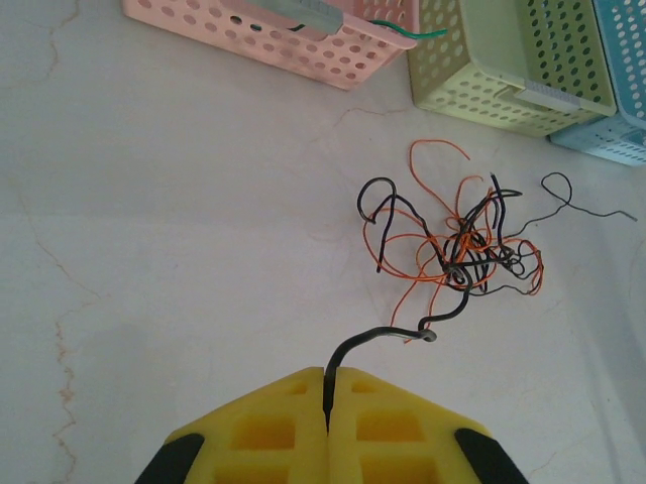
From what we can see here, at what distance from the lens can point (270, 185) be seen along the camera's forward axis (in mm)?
303

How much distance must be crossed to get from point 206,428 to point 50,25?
0.303m

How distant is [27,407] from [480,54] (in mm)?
520

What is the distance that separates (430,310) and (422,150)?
0.152m

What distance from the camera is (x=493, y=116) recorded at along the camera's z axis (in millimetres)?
408

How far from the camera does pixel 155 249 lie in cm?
25.6

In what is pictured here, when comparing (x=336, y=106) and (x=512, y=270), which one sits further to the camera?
(x=512, y=270)

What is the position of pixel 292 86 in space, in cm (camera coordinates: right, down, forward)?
(-2.6, -13.0, 33.2)

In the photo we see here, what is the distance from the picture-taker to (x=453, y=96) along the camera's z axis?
0.367 meters

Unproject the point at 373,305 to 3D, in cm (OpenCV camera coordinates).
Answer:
(4.0, 5.1, 32.0)

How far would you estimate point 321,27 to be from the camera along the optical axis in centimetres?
26.2

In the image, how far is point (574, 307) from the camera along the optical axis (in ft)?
1.426

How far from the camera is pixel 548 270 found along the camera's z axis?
16.85 inches

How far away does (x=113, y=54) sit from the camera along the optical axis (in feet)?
0.890

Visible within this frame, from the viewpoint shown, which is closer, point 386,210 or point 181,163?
point 181,163

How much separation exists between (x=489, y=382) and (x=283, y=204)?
9.60 inches

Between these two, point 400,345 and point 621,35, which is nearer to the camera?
point 400,345
